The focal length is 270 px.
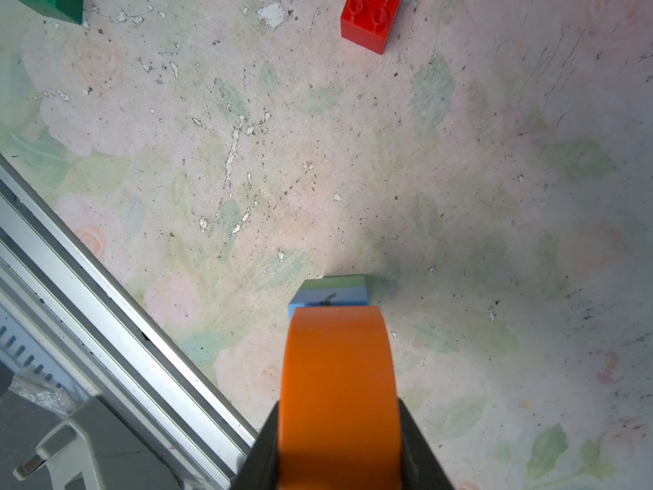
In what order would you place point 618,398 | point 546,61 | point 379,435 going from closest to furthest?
point 379,435 < point 546,61 < point 618,398

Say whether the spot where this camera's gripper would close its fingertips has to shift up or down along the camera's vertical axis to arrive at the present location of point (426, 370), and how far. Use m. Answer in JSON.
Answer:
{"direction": "down", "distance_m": 0.045}

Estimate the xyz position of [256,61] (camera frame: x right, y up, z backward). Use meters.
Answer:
(-0.051, 0.126, -0.209)

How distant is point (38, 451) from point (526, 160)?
1.380 ft

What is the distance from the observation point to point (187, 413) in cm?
24.9

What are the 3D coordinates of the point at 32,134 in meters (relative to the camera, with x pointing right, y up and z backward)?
(-0.235, 0.082, -0.228)

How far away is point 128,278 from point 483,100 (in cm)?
31.0

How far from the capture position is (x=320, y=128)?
21.1 centimetres

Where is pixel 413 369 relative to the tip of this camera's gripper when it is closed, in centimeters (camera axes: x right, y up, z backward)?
(7.1, -4.5, -13.5)

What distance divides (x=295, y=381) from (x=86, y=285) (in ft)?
0.844

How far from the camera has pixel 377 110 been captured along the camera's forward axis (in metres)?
0.207

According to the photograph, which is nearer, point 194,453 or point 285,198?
point 285,198

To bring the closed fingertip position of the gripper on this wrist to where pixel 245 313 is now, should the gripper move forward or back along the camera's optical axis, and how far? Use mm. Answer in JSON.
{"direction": "forward", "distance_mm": 139}

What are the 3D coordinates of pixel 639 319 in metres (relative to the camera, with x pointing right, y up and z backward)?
(0.248, -0.055, -0.212)

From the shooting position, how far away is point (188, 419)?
0.821ft

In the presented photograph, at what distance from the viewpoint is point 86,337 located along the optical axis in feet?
0.812

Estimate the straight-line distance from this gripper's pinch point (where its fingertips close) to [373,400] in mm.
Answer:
28

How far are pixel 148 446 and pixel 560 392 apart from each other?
1.204ft

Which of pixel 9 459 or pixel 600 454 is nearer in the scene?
pixel 600 454

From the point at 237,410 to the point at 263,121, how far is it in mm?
229

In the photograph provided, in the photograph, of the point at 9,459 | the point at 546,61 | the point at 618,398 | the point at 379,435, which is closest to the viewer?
the point at 379,435

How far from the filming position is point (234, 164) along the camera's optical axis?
0.218 m

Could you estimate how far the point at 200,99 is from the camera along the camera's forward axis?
21.5 centimetres

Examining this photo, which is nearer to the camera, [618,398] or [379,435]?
[379,435]

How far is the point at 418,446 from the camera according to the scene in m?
0.069

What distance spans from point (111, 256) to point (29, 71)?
143mm

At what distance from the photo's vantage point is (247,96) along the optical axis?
8.35 inches
